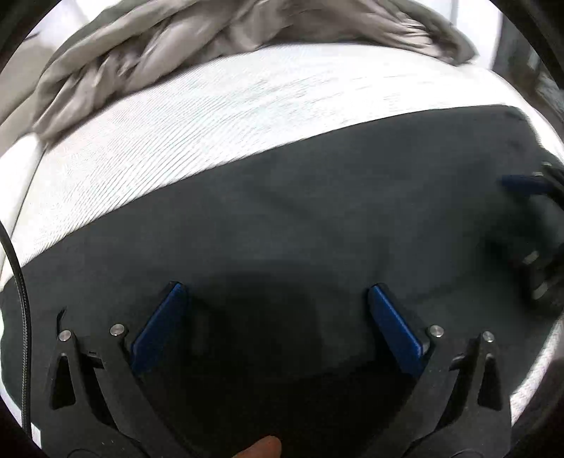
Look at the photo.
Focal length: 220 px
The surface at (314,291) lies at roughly 123 mm from the camera.
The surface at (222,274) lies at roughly 128 mm from the camera.
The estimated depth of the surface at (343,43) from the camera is 407 mm.
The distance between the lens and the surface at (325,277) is 125 mm.
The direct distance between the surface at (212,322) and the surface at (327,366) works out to 72 mm.
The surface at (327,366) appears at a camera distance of 103 mm.
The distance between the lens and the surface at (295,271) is 129 mm.
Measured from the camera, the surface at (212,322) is 118 mm away.
